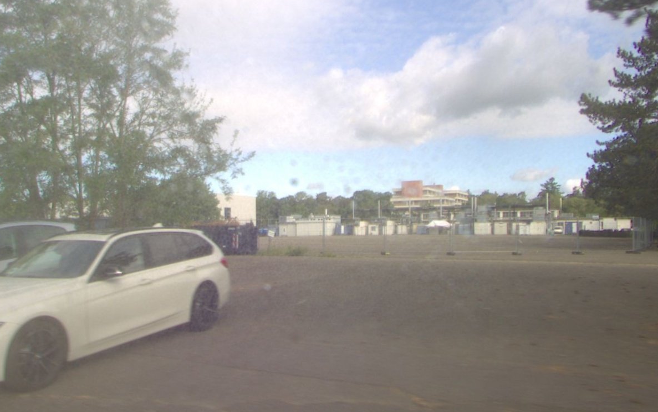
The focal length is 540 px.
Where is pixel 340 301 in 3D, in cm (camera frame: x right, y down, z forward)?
(17, 164, 979)

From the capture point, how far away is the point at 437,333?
7.26 metres

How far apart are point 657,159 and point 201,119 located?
3480 cm

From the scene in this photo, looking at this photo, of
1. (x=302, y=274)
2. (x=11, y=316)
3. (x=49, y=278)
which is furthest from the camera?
(x=302, y=274)

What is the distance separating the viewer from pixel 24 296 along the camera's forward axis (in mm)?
4845

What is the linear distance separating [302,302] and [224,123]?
11153mm

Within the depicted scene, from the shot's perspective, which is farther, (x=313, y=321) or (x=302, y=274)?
(x=302, y=274)

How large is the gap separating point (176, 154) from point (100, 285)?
13.6 metres

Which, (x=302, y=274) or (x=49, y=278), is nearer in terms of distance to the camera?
(x=49, y=278)

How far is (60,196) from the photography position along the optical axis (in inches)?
771

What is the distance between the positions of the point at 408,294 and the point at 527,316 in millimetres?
2552

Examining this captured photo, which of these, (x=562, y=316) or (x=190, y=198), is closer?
(x=562, y=316)

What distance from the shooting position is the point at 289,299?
10010mm

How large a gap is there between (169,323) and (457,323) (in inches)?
156

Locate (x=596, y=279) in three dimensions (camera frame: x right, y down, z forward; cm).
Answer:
(582, 159, 1300)

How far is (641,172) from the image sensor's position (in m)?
39.1

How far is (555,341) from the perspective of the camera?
22.8 ft

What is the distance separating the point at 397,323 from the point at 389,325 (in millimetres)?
132

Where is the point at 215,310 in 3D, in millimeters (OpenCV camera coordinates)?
(-1630, 1436, 7568)

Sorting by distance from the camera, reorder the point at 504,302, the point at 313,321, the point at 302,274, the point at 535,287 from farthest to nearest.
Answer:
the point at 302,274, the point at 535,287, the point at 504,302, the point at 313,321

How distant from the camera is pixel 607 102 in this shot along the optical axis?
43.8 m

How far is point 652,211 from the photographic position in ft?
131

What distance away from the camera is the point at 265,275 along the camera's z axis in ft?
46.6
